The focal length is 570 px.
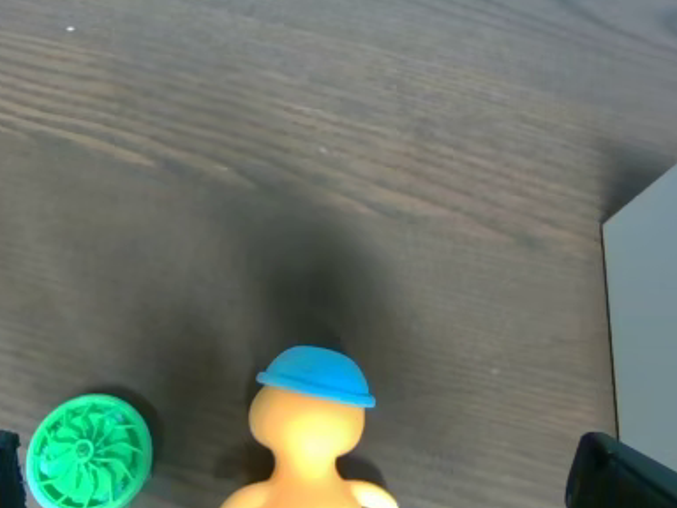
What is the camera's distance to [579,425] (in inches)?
12.36

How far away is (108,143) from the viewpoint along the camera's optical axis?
33.4cm

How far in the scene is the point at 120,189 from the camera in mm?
321

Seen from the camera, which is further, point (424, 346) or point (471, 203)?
point (471, 203)

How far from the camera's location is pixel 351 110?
0.382 metres

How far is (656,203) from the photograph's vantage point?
32.4 cm

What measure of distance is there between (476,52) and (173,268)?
0.276m

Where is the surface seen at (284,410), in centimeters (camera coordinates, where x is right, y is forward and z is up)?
(-2.4, 24.6, -6.7)

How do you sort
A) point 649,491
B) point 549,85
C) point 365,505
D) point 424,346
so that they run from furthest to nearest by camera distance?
point 549,85, point 424,346, point 365,505, point 649,491

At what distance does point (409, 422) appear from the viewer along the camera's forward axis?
0.295m

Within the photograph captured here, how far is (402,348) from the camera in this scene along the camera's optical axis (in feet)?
1.028

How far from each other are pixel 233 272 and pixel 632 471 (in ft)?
0.819

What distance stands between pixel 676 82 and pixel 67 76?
441 millimetres

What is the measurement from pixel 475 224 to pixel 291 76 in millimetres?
156

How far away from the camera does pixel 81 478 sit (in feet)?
0.747

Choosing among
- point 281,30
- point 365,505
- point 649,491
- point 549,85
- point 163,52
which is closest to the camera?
point 649,491

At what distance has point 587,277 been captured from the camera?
0.359m

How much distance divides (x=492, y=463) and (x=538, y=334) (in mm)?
80

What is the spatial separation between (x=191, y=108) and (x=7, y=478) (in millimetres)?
302

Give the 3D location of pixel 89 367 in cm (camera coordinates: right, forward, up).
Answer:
(-12.4, 27.3, -5.6)

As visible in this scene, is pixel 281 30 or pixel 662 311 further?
pixel 281 30

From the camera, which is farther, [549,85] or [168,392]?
[549,85]

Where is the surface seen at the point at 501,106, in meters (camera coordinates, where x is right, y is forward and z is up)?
(0.112, 0.410, 0.102)
